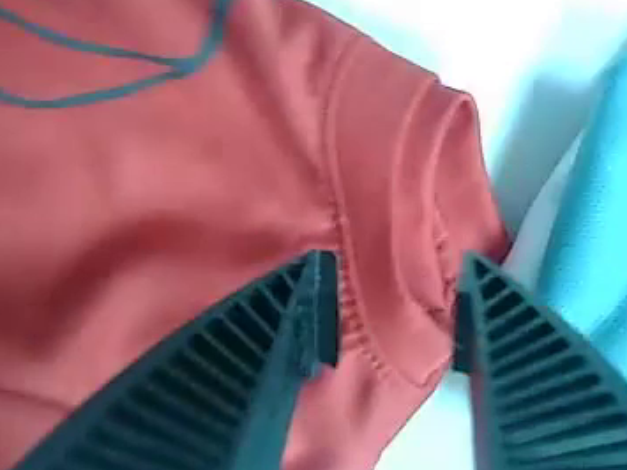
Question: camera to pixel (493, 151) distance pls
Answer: The distance from the camera to pixel (493, 151) is 8.5 inches.

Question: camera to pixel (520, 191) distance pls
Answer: The distance from the camera to pixel (520, 191) is 8.6 inches.

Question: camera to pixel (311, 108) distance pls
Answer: The distance from the camera to pixel (311, 108) is 8.0 inches.

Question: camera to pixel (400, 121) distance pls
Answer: The distance from the camera to pixel (400, 121) is 7.9 inches.

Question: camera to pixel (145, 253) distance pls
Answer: The distance from the camera to pixel (145, 253) is 8.4 inches.

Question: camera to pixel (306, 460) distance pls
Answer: The distance from the camera to pixel (306, 460) is 9.2 inches.

